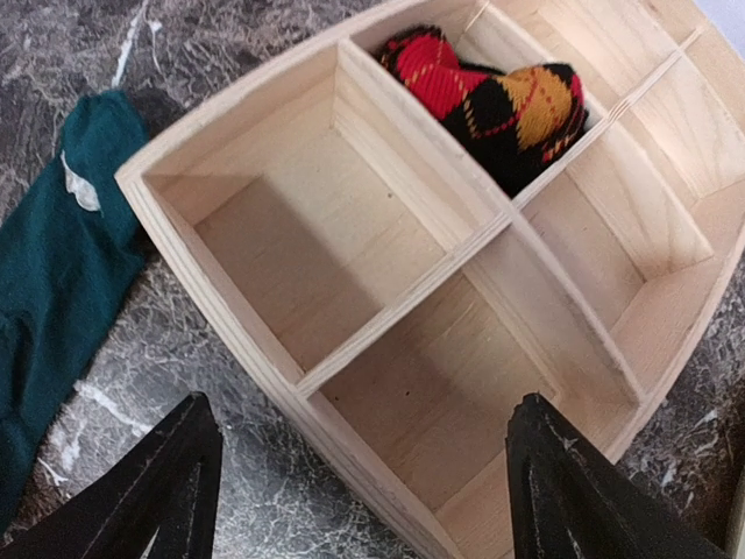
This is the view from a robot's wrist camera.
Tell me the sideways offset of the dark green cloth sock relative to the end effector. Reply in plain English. 12.1 centimetres left, approximately.
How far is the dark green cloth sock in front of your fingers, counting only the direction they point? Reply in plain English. About 6.5 centimetres.
